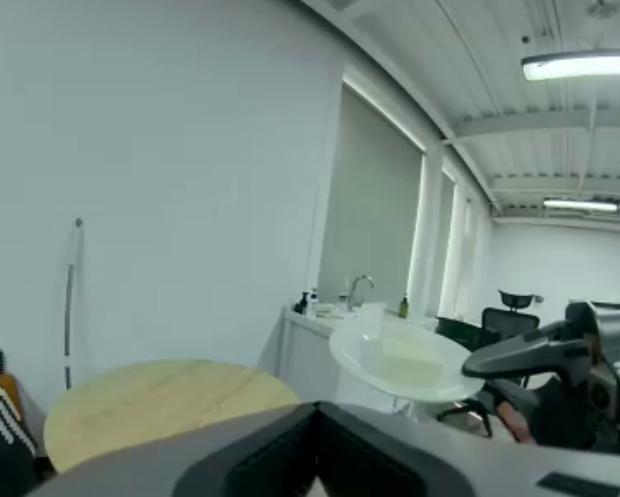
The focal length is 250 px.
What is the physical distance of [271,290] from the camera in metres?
1.33

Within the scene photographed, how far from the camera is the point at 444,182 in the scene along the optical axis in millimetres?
3030

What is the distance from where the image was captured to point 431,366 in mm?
198

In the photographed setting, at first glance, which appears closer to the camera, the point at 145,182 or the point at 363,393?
the point at 145,182

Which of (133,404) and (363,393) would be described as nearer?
(133,404)

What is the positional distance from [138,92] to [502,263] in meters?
5.40

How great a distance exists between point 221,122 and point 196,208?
43.5 cm

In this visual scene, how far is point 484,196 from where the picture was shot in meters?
3.97

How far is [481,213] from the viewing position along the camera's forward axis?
3895mm

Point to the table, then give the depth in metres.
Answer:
(167,403), 0.471 metres

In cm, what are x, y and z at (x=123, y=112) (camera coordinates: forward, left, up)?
(84.7, 74.9, 57.5)

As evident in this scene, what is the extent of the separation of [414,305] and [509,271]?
2869 millimetres

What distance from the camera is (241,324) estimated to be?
121.8 centimetres

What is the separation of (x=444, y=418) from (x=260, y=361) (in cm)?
152.4

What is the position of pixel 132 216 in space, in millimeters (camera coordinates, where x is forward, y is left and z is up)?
(898, 710, 143)

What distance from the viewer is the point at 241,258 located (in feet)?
3.99

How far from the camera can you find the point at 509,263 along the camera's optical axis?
154.21 inches

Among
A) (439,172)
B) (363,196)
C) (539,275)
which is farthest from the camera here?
(539,275)

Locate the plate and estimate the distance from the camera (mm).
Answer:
(396, 353), 212 mm
